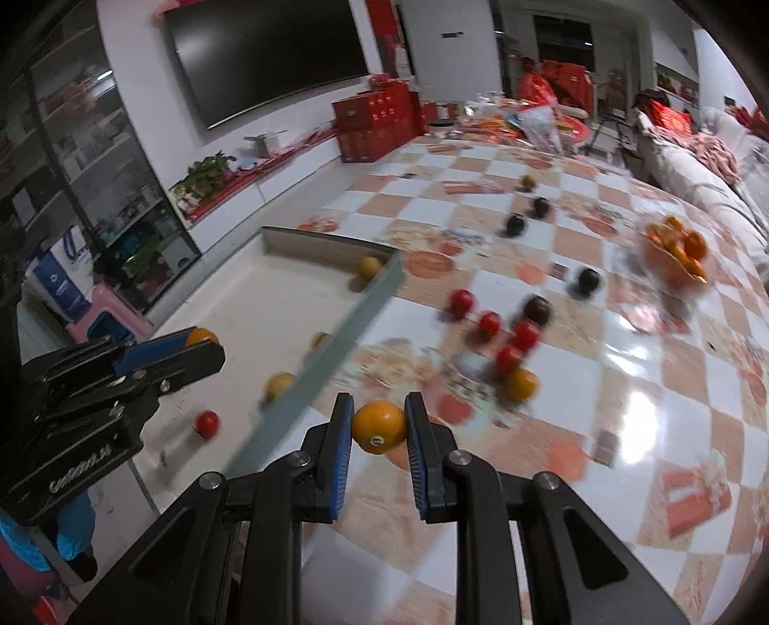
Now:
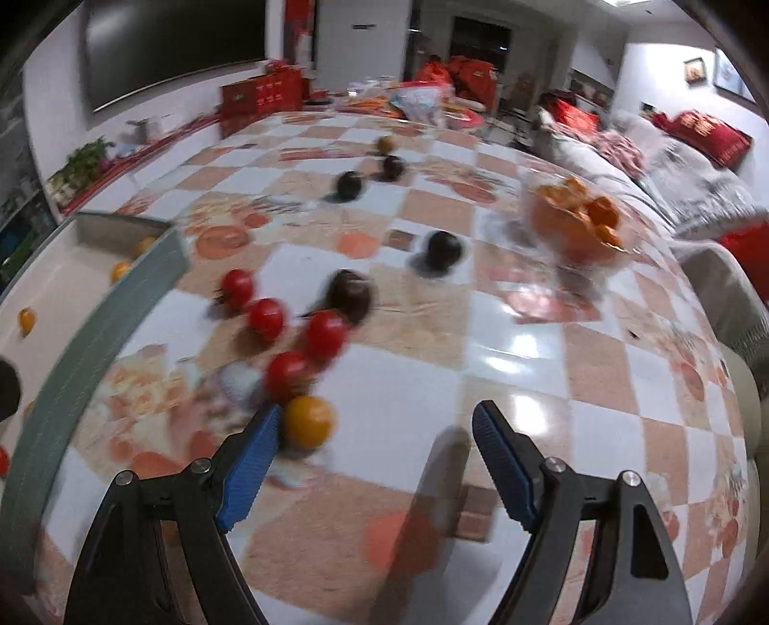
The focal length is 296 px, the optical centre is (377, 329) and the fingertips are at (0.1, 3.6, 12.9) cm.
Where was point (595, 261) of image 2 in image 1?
[688, 287]
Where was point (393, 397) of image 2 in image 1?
[564, 376]
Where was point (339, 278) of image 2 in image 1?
[533, 300]
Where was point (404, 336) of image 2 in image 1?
[568, 339]
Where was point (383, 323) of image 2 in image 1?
[555, 330]
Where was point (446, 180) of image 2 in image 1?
[579, 215]
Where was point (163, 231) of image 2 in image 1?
[390, 254]
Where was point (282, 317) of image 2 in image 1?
[498, 323]
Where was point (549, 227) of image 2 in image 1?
[655, 261]
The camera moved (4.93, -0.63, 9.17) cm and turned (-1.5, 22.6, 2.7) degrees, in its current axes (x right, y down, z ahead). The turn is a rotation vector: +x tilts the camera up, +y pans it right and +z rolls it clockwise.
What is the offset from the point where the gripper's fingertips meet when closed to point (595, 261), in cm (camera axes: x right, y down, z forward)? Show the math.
In image 1: (688, 287)
Lens distortion: too large to triangulate
Depth ≈ 17.5 cm
Right of the camera ≈ 16.6 cm
Down from the camera ≈ -5.1 cm
From the fingertips = (right, down, depth) - fingertips = (16.6, -5.1, 17.5) - (0.1, 3.6, 12.9) = (16.5, -8.7, 4.6) cm
Between the fingers? no
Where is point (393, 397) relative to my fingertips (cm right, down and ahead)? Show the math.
In image 1: (564, 376)
Lens distortion: too large to triangulate
Depth ≈ 13.1 cm
Right of the camera = (x - centre x) × depth / focal length = (393 - 377) × 13.1 / 296 = 0.7 cm
Down from the camera = (y - centre y) × depth / focal length = (397 - 329) × 13.1 / 296 = 3.0 cm
From the fingertips = (right, down, depth) - fingertips = (0.7, 3.0, 13.1) - (0.1, 3.6, 12.9) = (0.6, -0.6, 0.2) cm
Between the fingers? yes
